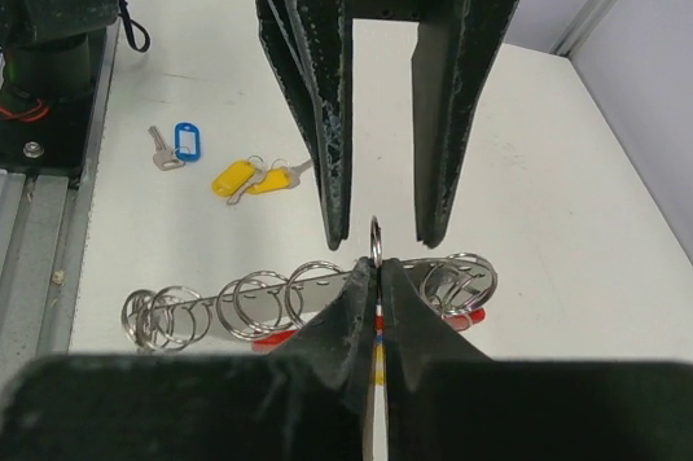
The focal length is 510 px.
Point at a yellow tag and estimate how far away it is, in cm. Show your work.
Location: (237, 174)
Opposite edges: (215, 194), (249, 163)
Size in the image = √((249 - 215)² + (194 - 163)²) = 46 px
Actual size ≈ 4.4 cm
Distance = focal length · actual size / size in the image = 510 · 4.4 / 46 = 48.8 cm
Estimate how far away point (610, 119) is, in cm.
83.6
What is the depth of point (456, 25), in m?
0.11
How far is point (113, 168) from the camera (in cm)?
42.9
